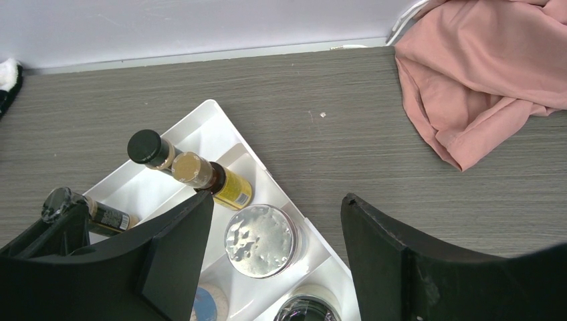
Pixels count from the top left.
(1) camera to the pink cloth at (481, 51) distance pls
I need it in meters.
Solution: Around 0.322 m.
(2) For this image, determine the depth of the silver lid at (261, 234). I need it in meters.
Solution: It's roughly 0.227 m from the lens.
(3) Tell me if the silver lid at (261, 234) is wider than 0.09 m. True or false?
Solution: false
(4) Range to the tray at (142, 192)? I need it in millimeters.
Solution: It's about 421 mm away.
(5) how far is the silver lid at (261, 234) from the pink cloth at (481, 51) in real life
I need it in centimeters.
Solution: Straight line: 31.6 cm.
